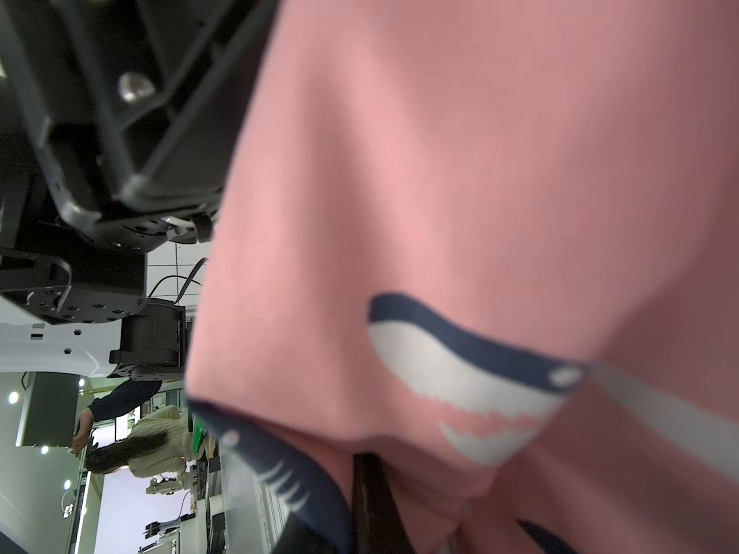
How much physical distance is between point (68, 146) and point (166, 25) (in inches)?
1.07

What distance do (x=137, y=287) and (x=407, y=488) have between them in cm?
18.4

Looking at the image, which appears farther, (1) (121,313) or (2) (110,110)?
(1) (121,313)

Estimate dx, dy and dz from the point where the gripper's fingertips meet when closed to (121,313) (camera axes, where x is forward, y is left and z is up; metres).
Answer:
(0.094, 0.154, 0.029)

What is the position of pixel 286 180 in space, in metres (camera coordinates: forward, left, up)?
(0.047, 0.013, 0.014)

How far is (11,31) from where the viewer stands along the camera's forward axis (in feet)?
0.15

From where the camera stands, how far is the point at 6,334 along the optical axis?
238 millimetres

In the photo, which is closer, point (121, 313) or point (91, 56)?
point (91, 56)

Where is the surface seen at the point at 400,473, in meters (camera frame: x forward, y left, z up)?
(0.075, -0.007, -0.044)

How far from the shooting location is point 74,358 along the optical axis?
0.918 feet

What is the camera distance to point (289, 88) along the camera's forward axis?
0.147 feet

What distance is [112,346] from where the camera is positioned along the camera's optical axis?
29.6 centimetres

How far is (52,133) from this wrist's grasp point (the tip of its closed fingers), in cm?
10.0

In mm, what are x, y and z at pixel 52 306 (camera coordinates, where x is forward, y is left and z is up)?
(168, 186, -16)

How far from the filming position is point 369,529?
6.1 centimetres

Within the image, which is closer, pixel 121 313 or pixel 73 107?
pixel 73 107

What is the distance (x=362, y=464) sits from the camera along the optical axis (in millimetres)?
71

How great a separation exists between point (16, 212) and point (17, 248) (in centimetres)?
2.1

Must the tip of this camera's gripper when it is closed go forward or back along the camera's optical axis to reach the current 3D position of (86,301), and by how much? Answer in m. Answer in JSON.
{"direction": "forward", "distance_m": 0.072}

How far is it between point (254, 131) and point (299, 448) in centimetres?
5.9

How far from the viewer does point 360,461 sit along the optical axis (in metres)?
0.07

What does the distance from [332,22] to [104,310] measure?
218 mm

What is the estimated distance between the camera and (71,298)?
161 millimetres
